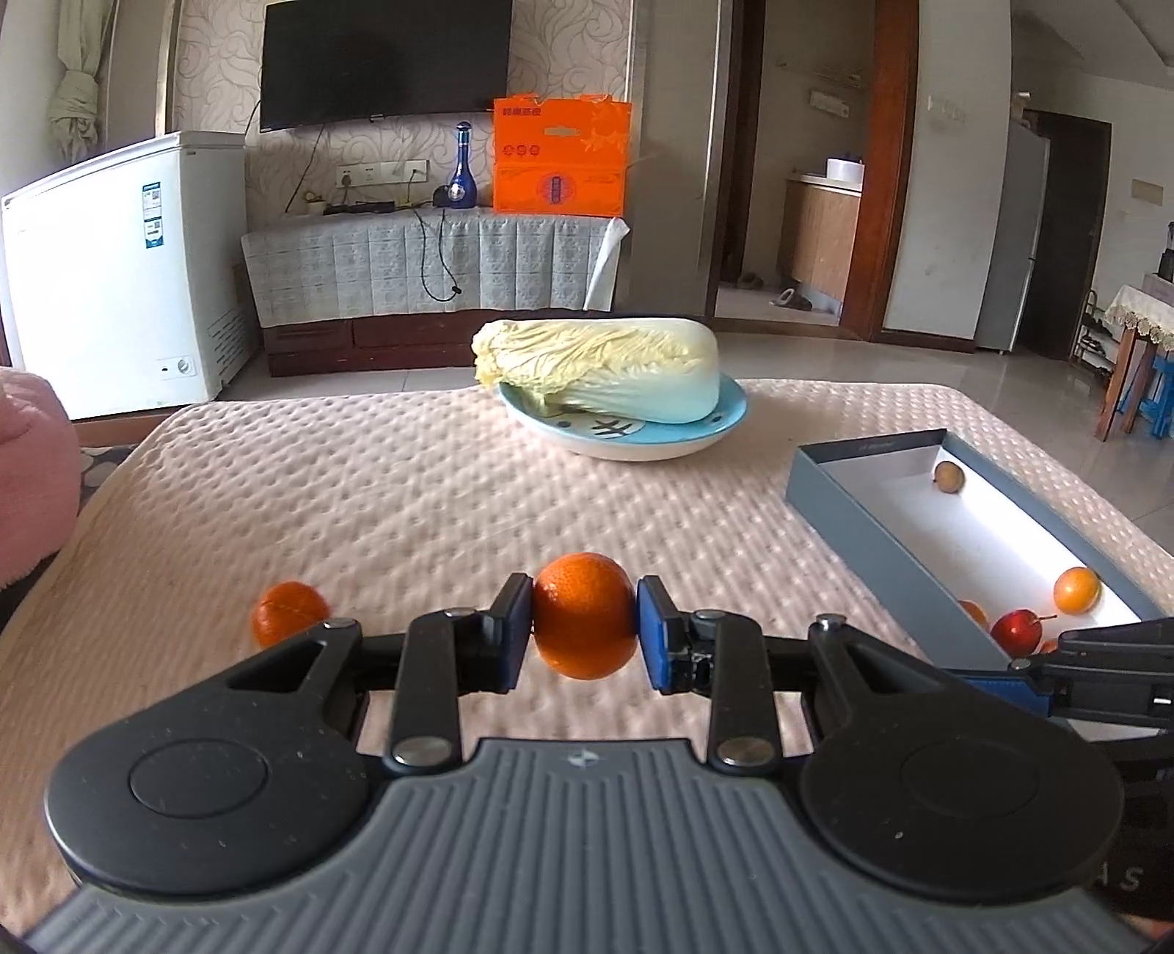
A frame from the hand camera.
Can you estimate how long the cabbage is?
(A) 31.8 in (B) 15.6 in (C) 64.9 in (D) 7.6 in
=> (D) 7.6 in
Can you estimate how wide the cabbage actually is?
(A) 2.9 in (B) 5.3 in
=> (A) 2.9 in
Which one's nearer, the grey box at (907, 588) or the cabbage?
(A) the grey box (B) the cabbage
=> (A) the grey box
